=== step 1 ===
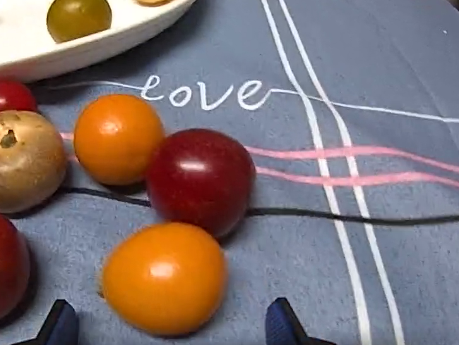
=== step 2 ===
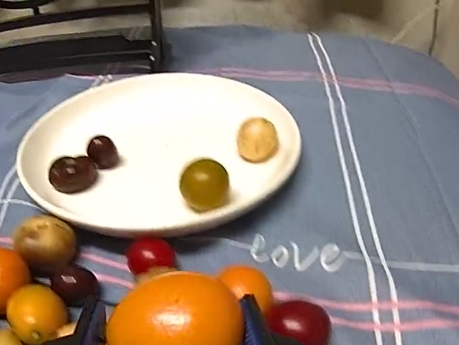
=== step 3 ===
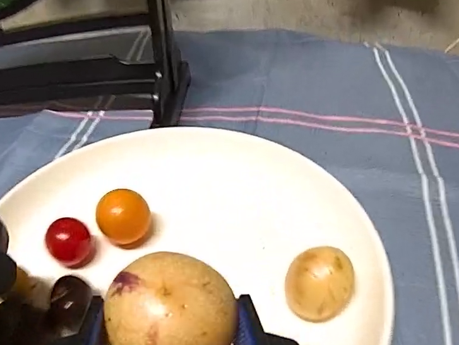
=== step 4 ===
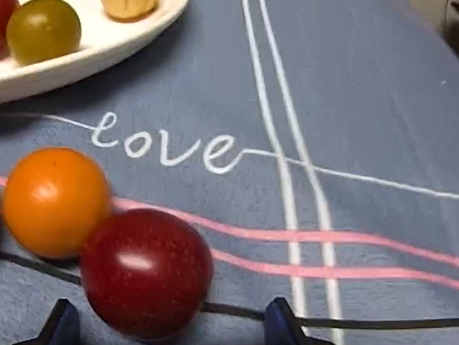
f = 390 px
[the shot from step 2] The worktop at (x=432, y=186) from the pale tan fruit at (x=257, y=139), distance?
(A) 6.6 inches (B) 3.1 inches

A

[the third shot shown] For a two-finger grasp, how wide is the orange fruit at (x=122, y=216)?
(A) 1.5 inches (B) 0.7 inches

A

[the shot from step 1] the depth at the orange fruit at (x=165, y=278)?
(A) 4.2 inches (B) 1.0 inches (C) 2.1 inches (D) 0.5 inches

A

